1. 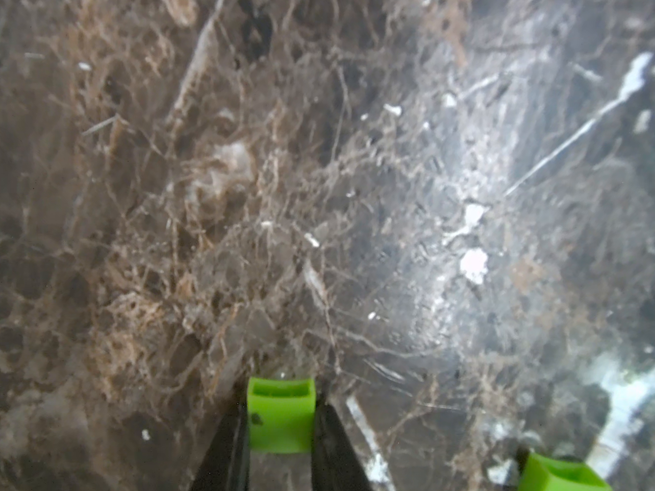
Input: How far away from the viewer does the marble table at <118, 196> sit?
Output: around 79 mm
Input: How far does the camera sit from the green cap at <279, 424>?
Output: around 90 mm
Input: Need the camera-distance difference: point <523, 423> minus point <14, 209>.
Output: around 33 mm
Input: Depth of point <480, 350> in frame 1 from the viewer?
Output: around 102 mm
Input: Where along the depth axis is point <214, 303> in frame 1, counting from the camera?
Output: around 88 mm
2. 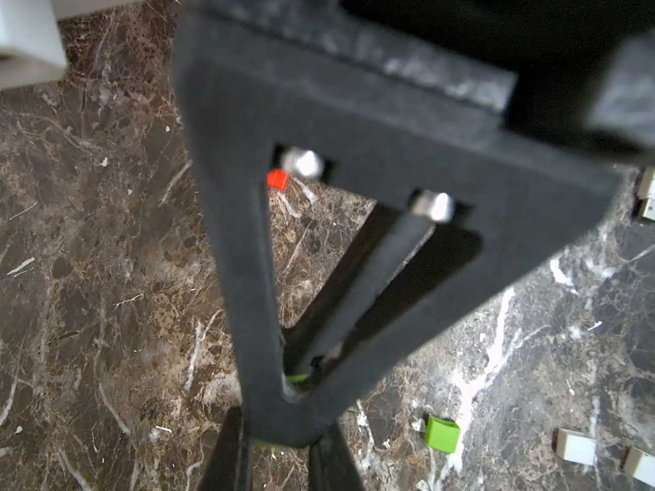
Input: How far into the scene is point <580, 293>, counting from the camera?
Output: around 253 mm
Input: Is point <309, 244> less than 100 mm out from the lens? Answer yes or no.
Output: no
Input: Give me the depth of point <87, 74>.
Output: around 240 mm
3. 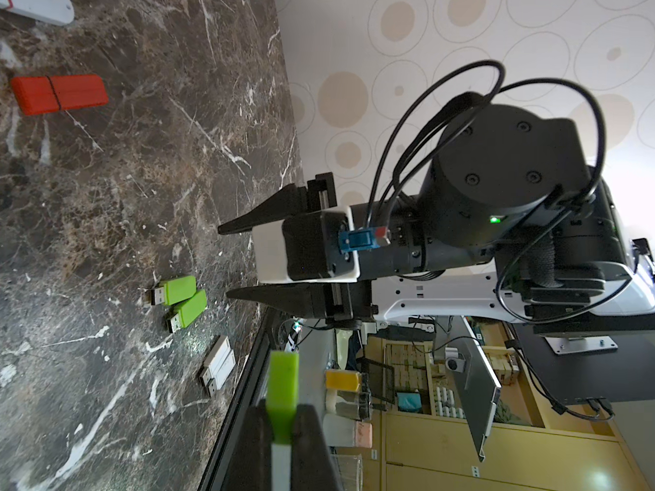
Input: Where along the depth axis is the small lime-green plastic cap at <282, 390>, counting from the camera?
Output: around 90 mm
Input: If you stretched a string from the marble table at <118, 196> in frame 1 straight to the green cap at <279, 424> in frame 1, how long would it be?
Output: around 72 mm
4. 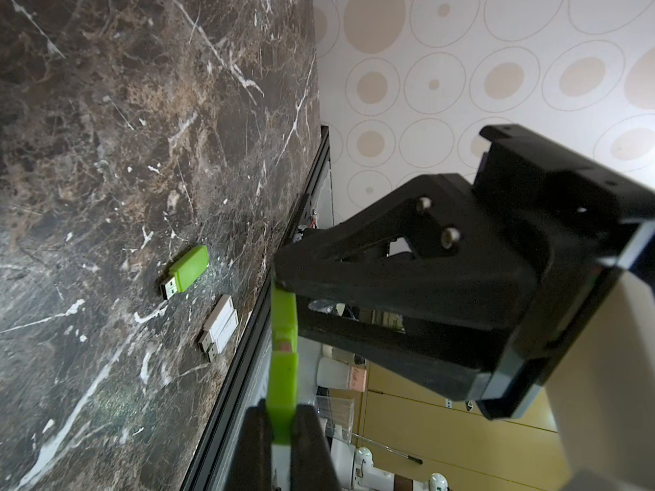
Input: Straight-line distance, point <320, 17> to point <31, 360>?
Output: around 640 mm
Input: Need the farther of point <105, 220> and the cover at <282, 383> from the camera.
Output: point <105, 220>
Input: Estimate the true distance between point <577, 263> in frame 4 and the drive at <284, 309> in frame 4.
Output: around 86 mm
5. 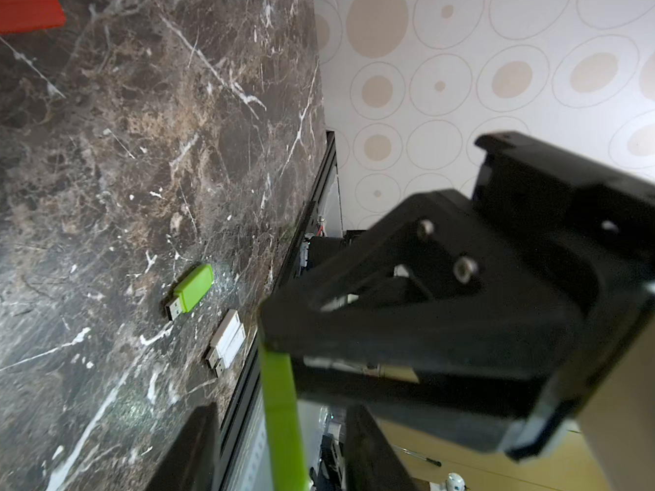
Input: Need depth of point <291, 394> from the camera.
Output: around 88 mm
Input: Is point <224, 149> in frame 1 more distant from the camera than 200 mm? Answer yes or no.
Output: no
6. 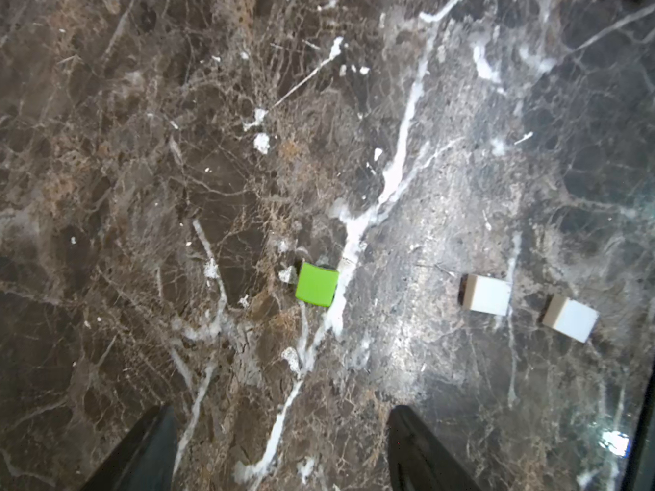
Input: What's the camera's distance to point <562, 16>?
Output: around 179 mm
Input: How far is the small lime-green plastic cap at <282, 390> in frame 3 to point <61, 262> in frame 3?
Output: around 162 mm
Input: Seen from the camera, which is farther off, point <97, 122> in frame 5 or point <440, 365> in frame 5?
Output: point <97, 122> in frame 5
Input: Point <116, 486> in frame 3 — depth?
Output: around 206 mm
